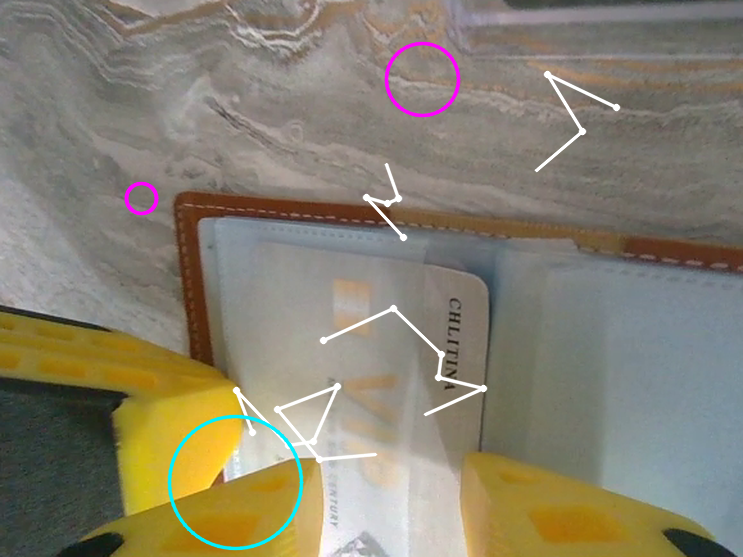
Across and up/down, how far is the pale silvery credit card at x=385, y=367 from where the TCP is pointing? Left: 0.1 cm, then up: 1.4 cm.
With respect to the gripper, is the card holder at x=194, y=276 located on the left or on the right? Left.
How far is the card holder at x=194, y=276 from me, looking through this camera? 12.7 cm.
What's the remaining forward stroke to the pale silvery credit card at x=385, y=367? 1.6 cm.
